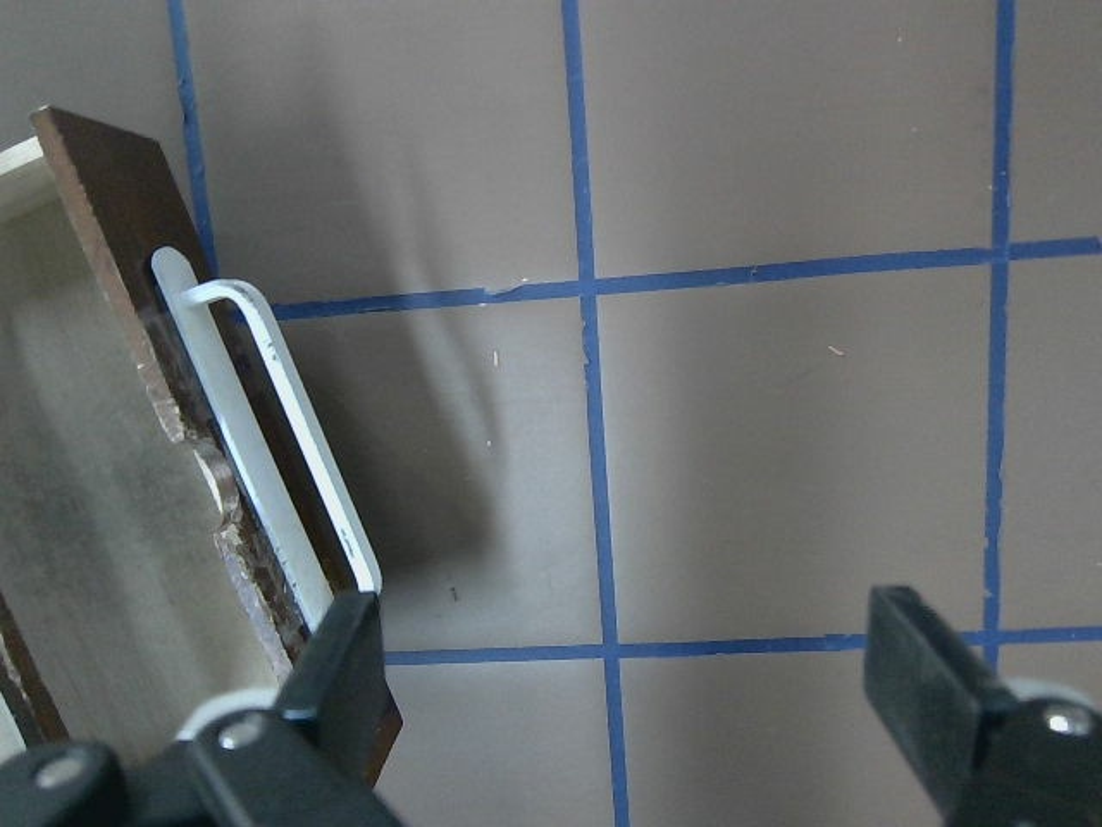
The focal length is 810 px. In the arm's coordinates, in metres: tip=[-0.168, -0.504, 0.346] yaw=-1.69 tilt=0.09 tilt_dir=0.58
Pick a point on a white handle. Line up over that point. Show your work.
White handle: pixel (190, 297)
Spot straight below the gripper: (627, 395)
Gap right in the picture ~ -0.186 m
Gap up in the picture ~ 0.063 m
Picture right, in the arm's axes = (cos(yaw), sin(yaw)) = (cos(-1.69), sin(-1.69)) = (-0.119, -0.993)
Picture up, in the arm's axes = (-sin(yaw), cos(yaw)) = (0.993, -0.119)
Move = gap right * picture right + gap up * picture up = -0.186 * (-0.119, -0.993) + 0.063 * (0.993, -0.119) = (0.085, 0.177) m
Target = tip + move = (-0.168, -0.504) + (0.085, 0.177) = (-0.083, -0.327) m
Distance to move = sqrt(0.085**2 + 0.177**2) = 0.196 m
Lined up already (within 0.02 m)? 0.196 >= 0.02, so no
